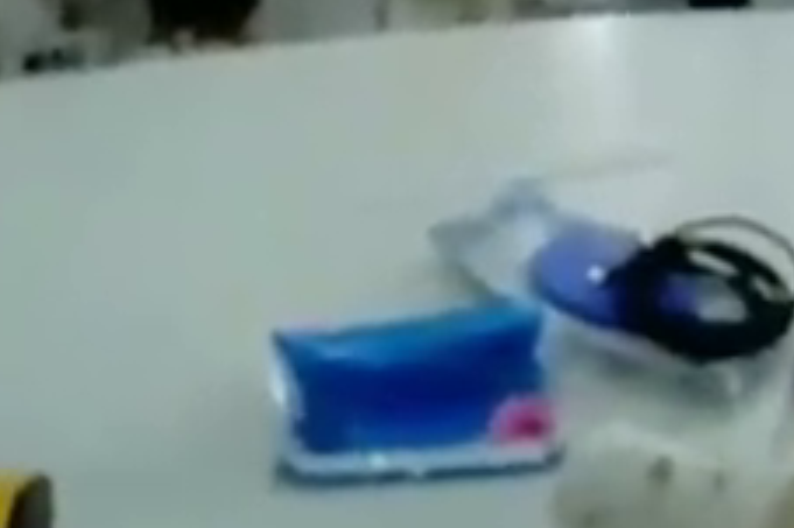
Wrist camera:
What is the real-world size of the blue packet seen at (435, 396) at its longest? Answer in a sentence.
Judging from the image, the blue packet seen at (435, 396) is about 127 millimeters long.
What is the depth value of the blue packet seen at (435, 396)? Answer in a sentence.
The camera sees the blue packet seen at (435, 396) at a depth of 337 millimeters.
